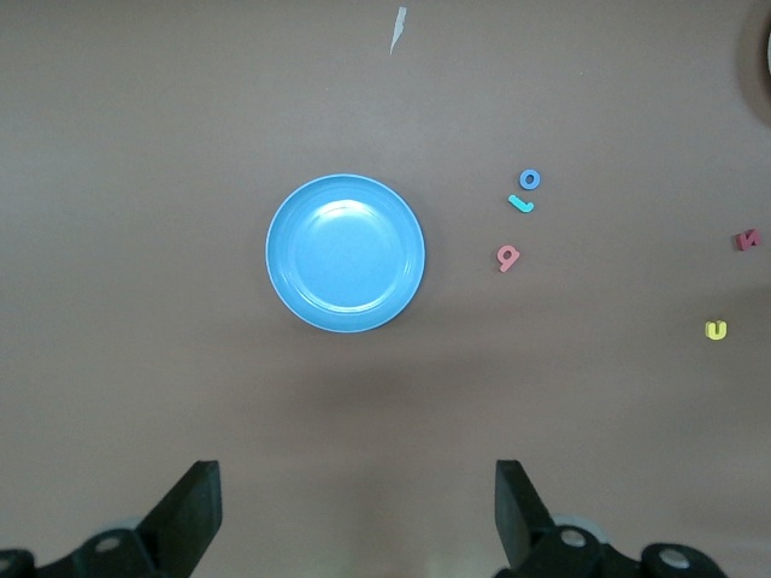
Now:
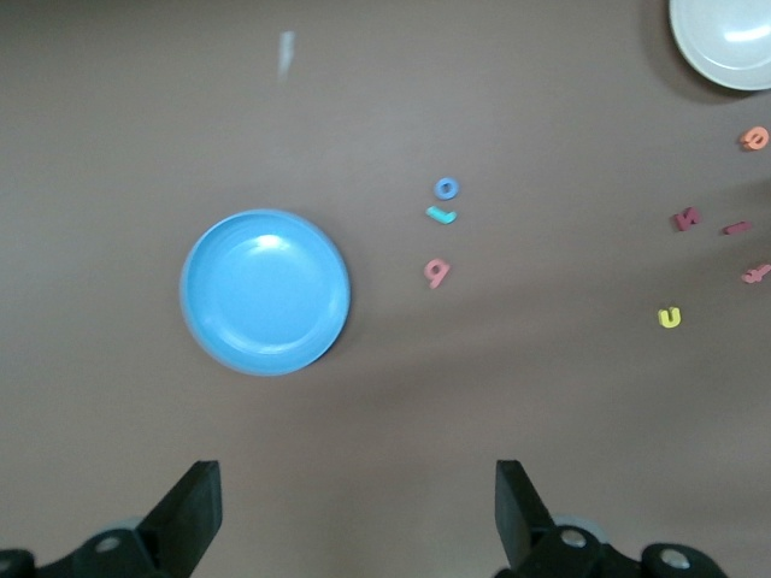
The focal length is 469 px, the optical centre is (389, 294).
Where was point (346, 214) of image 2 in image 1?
[431, 190]
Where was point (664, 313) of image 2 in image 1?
[711, 325]
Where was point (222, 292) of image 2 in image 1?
[302, 247]
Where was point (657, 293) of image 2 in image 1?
[707, 306]
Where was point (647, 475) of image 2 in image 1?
[670, 474]
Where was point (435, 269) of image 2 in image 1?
[507, 254]
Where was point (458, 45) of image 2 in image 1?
[563, 44]
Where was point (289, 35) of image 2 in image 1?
[404, 11]
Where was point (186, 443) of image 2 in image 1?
[243, 387]
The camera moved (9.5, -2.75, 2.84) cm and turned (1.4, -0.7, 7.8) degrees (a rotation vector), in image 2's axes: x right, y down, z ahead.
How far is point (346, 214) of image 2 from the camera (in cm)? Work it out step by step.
Match in image 1: (431, 190)
Lens distortion: small
Without the rotation = (431, 190) rotated by (-1.4, 0.7, -7.8) degrees = (423, 197)
Disparity in x = 423 - 346 = 77 px
Pixels from centre = 423 - 389 = 34 px
Depth = (focal length * move right - pixels from centre * move ahead) / disparity = (469 * 9.5 - 34 * 2.84) / 77 = (4455.5 - 96.56) / 77 = 4358.94 / 77 = 56.6 cm
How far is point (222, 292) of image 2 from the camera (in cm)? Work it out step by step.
Match in image 1: (302, 247)
Lens distortion: small
Without the rotation = (302, 247) rotated by (-1.4, 0.7, -7.8) degrees = (303, 270)
Disparity in x = 303 - 222 = 81 px
Pixels from centre = 303 - 389 = -86 px
Depth = (focal length * move right - pixels from centre * move ahead) / disparity = (469 * 9.5 - (-86) * 2.84) / 81 = (4455.5 - (-244.24)) / 81 = 4699.74 / 81 = 58.0 cm
